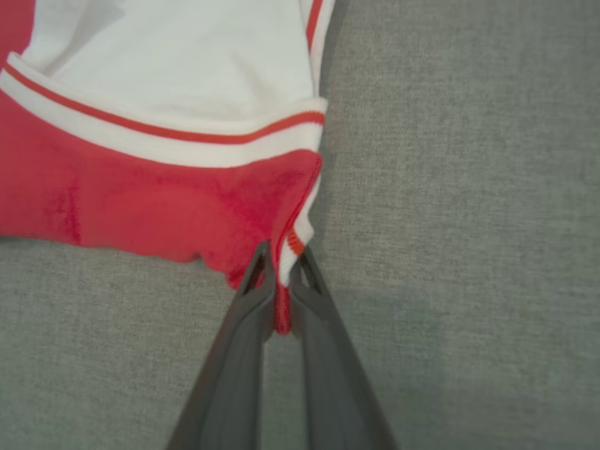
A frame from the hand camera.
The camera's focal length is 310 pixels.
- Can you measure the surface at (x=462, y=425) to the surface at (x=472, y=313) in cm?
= 3.7
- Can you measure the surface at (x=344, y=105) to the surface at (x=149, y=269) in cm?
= 10.3
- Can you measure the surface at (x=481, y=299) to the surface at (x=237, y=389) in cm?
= 8.9
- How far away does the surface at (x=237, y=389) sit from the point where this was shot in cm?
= 5.7
